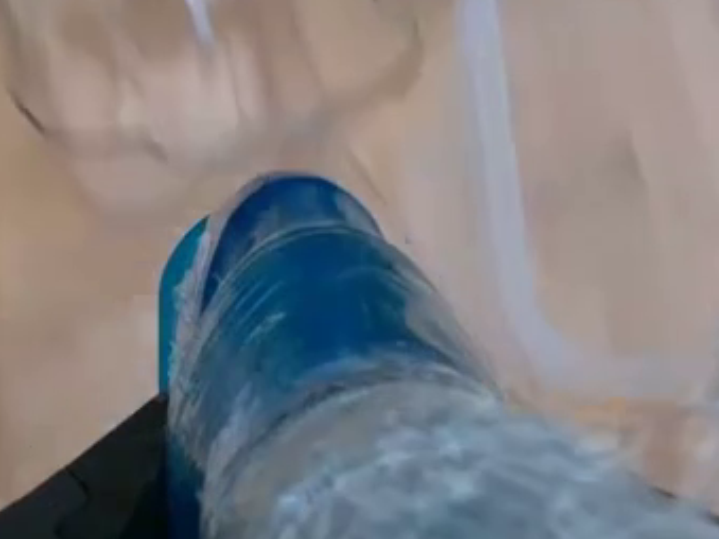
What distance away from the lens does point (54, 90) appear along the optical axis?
0.339 m

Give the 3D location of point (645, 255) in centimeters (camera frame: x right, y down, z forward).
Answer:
(15.4, -0.7, 40.8)

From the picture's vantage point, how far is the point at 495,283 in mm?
378

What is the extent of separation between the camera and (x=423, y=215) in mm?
377

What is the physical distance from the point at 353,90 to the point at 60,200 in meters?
0.171

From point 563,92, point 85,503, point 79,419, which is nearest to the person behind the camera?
point 85,503

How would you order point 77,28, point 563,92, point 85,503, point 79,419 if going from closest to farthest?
point 85,503 < point 79,419 < point 77,28 < point 563,92

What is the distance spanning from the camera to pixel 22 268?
310mm

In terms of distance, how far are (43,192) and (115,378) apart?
0.102 metres

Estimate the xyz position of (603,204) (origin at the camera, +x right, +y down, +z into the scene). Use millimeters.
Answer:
(133, -36, 410)

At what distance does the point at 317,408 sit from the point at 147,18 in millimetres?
353

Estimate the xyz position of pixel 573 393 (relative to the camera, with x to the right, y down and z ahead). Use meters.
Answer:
(0.108, 0.064, 0.373)

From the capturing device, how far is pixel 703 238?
1.383ft

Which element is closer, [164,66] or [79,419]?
[79,419]

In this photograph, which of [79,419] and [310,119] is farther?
[310,119]

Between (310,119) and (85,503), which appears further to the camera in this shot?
(310,119)

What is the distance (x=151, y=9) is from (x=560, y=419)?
30.9 cm

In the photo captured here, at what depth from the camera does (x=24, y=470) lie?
285 millimetres

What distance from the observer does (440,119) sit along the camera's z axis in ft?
1.303

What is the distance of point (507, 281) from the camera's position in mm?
380

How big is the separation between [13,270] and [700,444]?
0.361 meters

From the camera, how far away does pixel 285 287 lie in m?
0.093

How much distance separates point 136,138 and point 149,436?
295mm
